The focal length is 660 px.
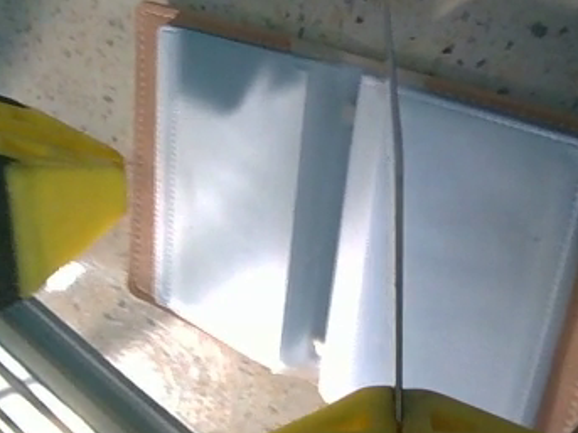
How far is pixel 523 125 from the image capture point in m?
0.138

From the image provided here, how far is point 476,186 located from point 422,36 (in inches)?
1.57

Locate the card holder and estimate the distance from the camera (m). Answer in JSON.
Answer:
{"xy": [497, 231], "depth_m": 0.147}

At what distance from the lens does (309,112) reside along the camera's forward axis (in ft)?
0.560

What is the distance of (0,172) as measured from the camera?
161 mm

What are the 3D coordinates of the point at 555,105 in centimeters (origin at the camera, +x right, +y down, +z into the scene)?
(6.0, -2.5, 14.1)

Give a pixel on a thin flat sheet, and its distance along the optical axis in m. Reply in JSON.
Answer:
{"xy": [393, 189], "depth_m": 0.160}

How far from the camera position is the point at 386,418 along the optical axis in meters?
0.080

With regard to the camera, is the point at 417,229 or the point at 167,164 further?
the point at 167,164

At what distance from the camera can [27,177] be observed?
0.537 feet

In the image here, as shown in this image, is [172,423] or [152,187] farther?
[172,423]

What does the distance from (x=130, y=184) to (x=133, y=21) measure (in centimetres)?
5.7

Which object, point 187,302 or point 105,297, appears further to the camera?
point 105,297

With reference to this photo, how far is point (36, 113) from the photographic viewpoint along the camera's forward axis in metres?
0.206

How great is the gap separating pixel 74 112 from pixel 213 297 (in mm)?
92

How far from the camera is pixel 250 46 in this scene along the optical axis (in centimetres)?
17.9

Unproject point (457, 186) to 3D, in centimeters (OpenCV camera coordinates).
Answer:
(3.9, -0.7, 15.0)

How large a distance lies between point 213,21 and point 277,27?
0.022m

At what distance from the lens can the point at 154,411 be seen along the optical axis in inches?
11.02
